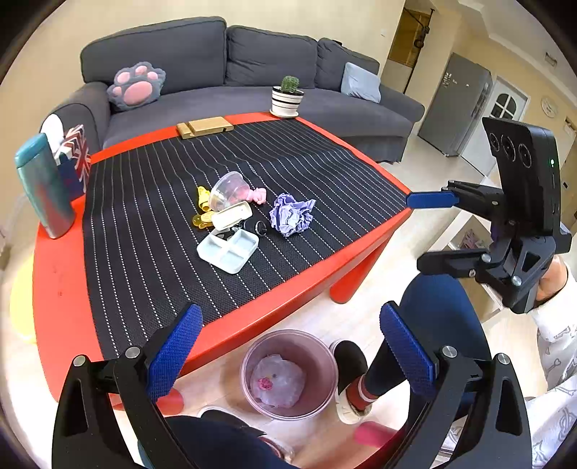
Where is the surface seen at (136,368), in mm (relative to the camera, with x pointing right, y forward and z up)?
(-56, 57, -45)

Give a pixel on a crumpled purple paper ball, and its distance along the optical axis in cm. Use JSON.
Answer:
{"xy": [292, 215], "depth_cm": 27.2}

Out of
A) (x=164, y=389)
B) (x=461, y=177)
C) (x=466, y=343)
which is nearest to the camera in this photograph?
(x=164, y=389)

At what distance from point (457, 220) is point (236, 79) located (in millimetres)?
1341

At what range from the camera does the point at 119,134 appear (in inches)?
19.16

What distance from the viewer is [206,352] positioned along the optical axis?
18.1 cm

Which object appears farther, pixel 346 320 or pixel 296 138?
pixel 346 320

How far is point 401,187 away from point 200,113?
26.97 inches

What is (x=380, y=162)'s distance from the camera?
164.5cm

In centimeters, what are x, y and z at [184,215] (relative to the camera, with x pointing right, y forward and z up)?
(-14.6, 27.9, 4.0)

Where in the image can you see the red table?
[58,289]

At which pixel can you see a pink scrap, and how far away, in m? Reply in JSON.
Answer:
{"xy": [257, 195], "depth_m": 0.313}

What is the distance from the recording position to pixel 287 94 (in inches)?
20.66

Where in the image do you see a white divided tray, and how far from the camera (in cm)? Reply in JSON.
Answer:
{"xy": [228, 251], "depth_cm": 24.3}

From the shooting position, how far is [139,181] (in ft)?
1.004

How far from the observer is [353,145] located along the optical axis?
1251 millimetres

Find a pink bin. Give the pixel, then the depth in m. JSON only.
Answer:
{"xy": [289, 375], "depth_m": 0.548}

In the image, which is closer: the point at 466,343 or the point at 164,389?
the point at 164,389

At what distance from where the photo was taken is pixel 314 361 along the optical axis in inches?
20.01

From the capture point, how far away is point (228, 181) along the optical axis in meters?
0.259

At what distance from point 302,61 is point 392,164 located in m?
1.136

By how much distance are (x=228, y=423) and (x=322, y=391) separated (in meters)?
0.254

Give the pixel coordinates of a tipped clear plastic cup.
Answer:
[227, 189]
